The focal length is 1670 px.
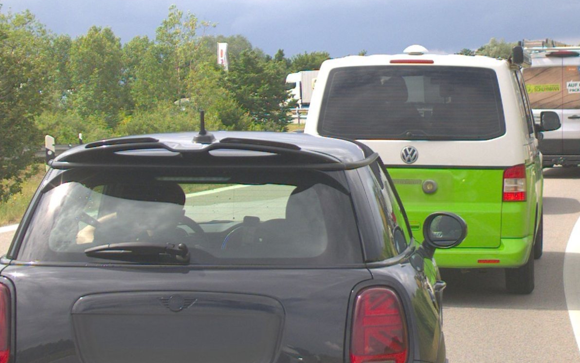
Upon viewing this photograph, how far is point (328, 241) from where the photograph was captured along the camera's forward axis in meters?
5.38

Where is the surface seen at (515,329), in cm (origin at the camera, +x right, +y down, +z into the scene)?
(156, 101, 1158)

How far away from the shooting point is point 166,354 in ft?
17.6

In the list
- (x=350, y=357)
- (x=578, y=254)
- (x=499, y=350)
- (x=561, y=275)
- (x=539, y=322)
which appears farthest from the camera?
(x=578, y=254)

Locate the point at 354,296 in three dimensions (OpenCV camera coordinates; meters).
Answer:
(0.20, 0.36, 5.28)

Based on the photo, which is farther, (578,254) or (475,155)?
(578,254)

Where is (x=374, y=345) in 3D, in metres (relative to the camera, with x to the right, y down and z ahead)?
(0.27, 0.52, 5.34)

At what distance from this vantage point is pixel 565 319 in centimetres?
1203

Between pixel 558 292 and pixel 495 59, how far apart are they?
2.32 m

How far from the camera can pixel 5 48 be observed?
3215 centimetres

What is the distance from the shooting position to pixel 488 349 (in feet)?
34.3

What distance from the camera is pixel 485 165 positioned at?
12502 millimetres

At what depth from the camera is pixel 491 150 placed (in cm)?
1251

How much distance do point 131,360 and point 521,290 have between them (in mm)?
7952

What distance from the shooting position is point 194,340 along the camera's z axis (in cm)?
527

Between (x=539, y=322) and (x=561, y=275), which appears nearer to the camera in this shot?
(x=539, y=322)

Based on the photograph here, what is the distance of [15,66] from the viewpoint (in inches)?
1385

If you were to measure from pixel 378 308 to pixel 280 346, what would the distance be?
0.33 meters

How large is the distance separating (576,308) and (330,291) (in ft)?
25.2

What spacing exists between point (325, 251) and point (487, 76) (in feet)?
24.8

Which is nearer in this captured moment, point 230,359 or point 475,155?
point 230,359

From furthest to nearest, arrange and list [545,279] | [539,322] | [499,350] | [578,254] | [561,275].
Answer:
[578,254], [561,275], [545,279], [539,322], [499,350]

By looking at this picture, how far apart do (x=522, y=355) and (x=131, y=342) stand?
17.7 ft
